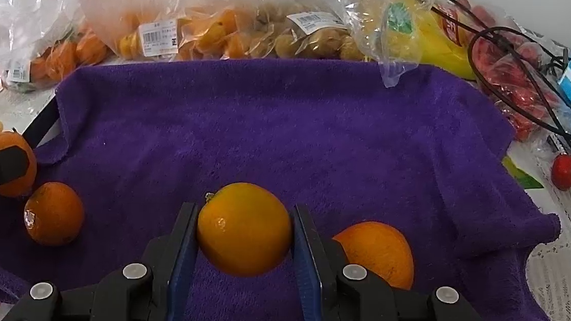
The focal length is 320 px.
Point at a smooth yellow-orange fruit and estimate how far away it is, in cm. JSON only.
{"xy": [243, 226], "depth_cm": 9.9}
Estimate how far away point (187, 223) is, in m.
0.10
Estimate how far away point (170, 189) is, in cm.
19.9
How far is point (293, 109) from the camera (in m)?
0.24
